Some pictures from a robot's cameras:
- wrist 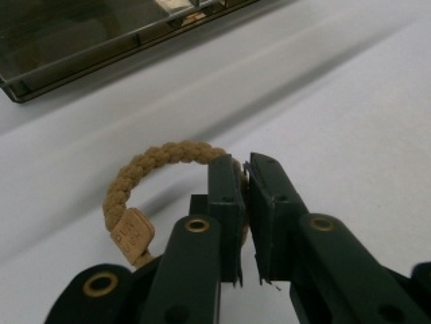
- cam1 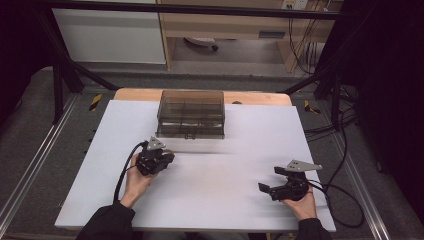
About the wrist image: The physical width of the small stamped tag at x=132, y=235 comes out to 1.3 cm.
